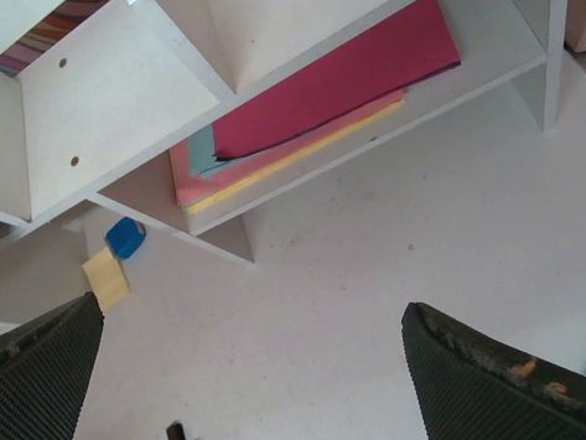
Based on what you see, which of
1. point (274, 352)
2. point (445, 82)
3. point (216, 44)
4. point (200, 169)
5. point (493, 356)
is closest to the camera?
point (493, 356)

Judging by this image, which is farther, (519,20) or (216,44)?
(519,20)

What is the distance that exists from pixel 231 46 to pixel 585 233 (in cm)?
32.8

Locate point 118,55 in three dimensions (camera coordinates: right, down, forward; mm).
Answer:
(-129, -121, 360)

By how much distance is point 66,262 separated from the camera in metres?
0.62

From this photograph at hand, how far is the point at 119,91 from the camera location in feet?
1.14

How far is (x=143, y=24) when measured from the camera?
14.02 inches

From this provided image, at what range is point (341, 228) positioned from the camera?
0.52 metres

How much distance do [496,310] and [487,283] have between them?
2.5 cm

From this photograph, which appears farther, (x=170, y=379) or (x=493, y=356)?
(x=170, y=379)

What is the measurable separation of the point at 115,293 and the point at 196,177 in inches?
10.46

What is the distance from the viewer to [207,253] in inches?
22.88

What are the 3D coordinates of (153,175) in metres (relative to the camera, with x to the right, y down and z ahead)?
(-0.122, -0.039, 0.423)

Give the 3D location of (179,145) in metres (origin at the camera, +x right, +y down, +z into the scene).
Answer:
(-0.108, -0.070, 0.463)

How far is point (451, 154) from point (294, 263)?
0.19 meters

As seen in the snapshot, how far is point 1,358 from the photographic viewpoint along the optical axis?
0.09 meters

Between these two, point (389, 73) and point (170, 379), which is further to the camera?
point (170, 379)

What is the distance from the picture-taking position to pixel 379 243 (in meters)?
0.50

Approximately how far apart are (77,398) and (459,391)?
96 mm

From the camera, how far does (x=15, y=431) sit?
91 millimetres

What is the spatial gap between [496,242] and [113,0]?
38.0 cm

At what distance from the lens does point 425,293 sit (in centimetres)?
46.5

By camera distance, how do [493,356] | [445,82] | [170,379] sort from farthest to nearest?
[170,379] → [445,82] → [493,356]
